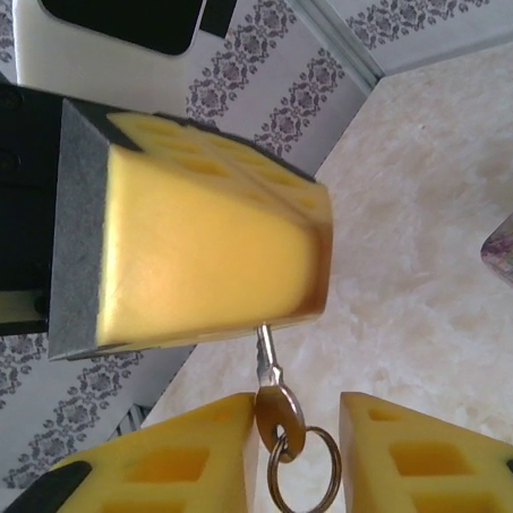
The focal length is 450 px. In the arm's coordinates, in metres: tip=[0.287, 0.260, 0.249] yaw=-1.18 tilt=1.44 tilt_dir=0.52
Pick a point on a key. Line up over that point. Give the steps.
Key: pixel (272, 405)
Spot straight below the gripper: (299, 414)
Offset right in the image ~ -0.001 m
Offset up in the image ~ -0.001 m
Image right, in the arm's axes = (cos(yaw), sin(yaw)) = (cos(-1.18), sin(-1.18)) = (0.381, -0.925)
Image up, in the arm's axes = (-sin(yaw), cos(yaw)) = (0.925, 0.381)
Move = offset right * image right + offset up * image up = -0.001 * (0.381, -0.925) + (-0.001) * (0.925, 0.381) = (-0.001, 0.001) m
Target = tip + move = (0.287, 0.260) + (-0.001, 0.001) = (0.286, 0.261) m
Distance to move = sqrt((-0.001)**2 + 0.001**2) = 0.001 m
Lined up already (within 0.02 m)? 0.001 < 0.02, so yes
